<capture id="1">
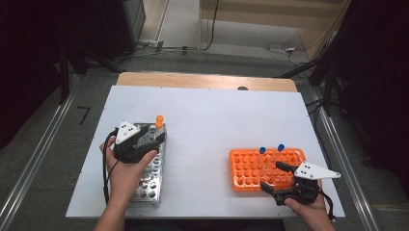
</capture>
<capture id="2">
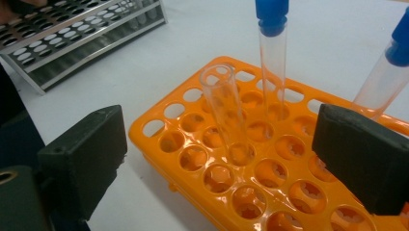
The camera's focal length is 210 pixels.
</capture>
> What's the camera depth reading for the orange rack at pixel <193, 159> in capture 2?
14.4 centimeters
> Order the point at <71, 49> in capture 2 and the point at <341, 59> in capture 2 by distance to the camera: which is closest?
The point at <341, 59> in capture 2
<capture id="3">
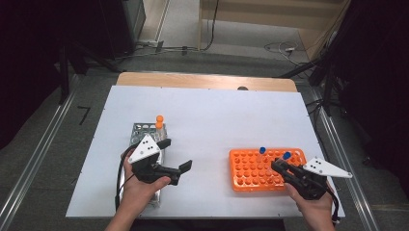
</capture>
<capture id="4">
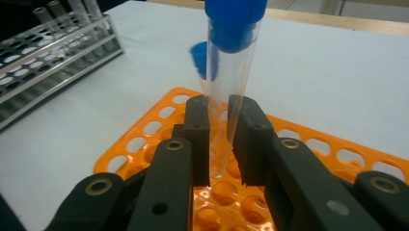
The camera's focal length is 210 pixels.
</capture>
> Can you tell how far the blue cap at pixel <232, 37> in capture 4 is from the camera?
4.8 centimeters
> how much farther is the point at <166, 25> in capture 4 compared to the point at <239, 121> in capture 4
39.1 centimeters
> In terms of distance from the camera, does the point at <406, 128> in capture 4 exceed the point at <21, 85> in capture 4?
No
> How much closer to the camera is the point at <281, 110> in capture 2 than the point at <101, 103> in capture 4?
15.9 centimeters
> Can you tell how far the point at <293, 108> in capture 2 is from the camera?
15.5 centimeters
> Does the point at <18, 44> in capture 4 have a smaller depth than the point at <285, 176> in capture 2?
No
